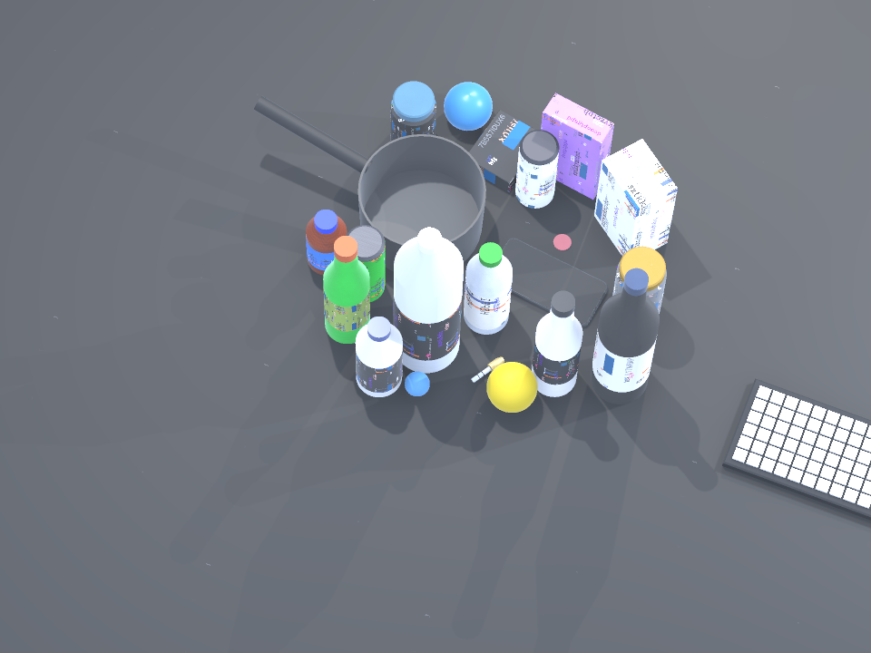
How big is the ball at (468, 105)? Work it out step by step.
Physical span: about 6.5 cm
Opposite edges: (468, 82), (468, 130)
Span in the image = 130 - 82 = 48 px
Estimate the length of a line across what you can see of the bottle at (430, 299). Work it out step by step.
Physical span: about 8.5 cm
Opposite edges: (394, 299), (461, 300)
Span in the image = sqrt((461 - 394)^2 + (300 - 299)^2) = 67 px
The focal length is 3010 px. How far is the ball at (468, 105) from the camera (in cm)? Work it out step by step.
Depth = focal length * physical span / span in the image = 3010 * 6.5 / 48 = 407.6 cm
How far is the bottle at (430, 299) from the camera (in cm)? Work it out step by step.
Depth = focal length * physical span / span in the image = 3010 * 8.5 / 67 = 381.9 cm
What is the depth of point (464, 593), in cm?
385.6
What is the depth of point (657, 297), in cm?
392.8
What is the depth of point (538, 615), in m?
3.846
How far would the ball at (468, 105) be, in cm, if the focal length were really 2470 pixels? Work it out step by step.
Depth = focal length * physical span / span in the image = 2470 * 6.5 / 48 = 334.5 cm
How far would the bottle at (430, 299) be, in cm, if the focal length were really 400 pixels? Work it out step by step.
Depth = focal length * physical span / span in the image = 400 * 8.5 / 67 = 50.7 cm
